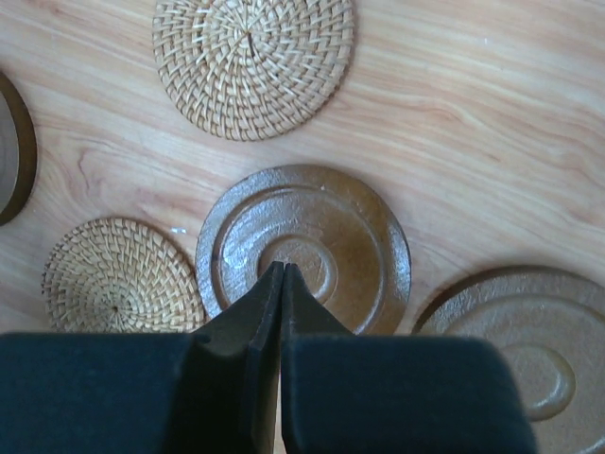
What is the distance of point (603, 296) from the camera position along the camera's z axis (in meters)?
0.155

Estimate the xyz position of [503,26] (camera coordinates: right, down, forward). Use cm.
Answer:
(8.7, -8.5, 15.6)

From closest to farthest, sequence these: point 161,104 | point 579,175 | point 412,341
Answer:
1. point 412,341
2. point 579,175
3. point 161,104

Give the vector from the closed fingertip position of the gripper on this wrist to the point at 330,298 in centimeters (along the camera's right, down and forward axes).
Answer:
(2.2, 1.7, 3.4)

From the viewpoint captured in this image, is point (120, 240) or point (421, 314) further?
point (120, 240)

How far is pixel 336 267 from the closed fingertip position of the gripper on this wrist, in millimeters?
39

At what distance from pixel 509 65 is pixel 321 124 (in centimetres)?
8.5

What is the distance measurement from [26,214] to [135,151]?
0.085 meters

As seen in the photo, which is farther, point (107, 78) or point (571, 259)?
point (107, 78)

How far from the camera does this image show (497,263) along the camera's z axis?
17.2 cm

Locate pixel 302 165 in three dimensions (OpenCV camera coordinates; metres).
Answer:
(0.001, -0.029, 0.179)

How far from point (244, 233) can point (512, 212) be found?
5.03 inches

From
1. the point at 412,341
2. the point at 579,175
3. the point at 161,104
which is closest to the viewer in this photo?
the point at 412,341

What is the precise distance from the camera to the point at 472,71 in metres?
0.161

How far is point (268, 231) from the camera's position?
0.606ft

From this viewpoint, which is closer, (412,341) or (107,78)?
(412,341)

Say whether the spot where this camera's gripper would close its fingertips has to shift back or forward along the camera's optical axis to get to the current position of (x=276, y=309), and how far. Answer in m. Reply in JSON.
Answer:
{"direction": "back", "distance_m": 0.054}

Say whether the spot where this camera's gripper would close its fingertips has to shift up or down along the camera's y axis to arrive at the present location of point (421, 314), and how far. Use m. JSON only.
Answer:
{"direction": "down", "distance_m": 0.026}

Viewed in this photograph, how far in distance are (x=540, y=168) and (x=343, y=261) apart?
0.097 meters

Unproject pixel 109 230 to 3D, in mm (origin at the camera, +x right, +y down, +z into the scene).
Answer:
(-108, 3, 207)

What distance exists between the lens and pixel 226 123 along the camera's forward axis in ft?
0.610

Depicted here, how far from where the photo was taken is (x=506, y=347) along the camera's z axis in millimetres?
169

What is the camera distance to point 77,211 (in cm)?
21.2

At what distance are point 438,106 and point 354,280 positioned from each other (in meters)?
0.090

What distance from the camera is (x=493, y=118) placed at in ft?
0.533

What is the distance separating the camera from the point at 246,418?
2.38 inches

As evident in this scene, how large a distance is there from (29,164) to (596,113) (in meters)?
0.288
